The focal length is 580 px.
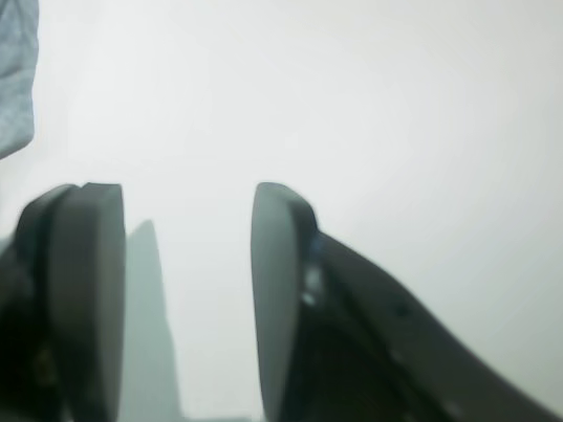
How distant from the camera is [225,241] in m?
0.203

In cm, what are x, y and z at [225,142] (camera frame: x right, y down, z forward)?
(-1.9, -2.3, 19.7)

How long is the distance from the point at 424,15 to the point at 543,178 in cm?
9.4

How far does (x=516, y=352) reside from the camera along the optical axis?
0.275 m

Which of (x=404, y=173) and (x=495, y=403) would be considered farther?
(x=404, y=173)

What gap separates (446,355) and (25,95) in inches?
5.40

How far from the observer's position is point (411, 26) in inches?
8.71

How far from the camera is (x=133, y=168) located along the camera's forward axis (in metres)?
0.184

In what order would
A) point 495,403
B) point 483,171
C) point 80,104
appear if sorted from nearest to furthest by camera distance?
1. point 495,403
2. point 80,104
3. point 483,171

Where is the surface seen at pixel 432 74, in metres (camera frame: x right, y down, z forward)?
(0.056, -0.051, 0.229)

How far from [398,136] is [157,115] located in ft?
0.308

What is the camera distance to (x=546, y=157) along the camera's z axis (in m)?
0.263

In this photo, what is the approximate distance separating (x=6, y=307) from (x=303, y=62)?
15.0 centimetres

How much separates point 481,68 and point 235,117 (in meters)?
0.105

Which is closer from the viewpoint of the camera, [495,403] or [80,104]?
[495,403]

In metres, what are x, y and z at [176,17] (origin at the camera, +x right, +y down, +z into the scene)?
(-0.034, -0.061, 0.184)

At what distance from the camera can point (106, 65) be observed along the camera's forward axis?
6.94 inches

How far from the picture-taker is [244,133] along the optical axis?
7.84 inches

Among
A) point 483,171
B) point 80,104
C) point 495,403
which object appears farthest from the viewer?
point 483,171

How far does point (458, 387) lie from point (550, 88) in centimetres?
22.2

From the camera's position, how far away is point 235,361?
0.214 metres

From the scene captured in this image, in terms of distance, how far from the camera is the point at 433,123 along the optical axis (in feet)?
0.765

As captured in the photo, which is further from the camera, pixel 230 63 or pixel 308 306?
pixel 230 63
